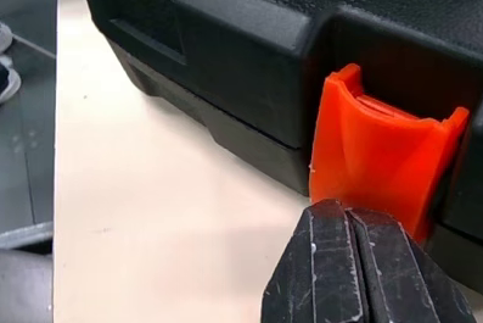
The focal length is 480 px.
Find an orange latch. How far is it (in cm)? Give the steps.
Pixel: (385, 152)
Edge pixels: (316, 125), (444, 174)
Apparent size = sqrt((444 - 316)^2 + (174 - 125)^2) = 137 px
True size: about 2.9 cm
Depth = focal length * true size / apparent size = 480 * 2.9 / 137 = 10.2 cm
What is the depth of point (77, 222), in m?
0.146
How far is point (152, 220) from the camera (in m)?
0.144
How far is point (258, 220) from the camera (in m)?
0.141
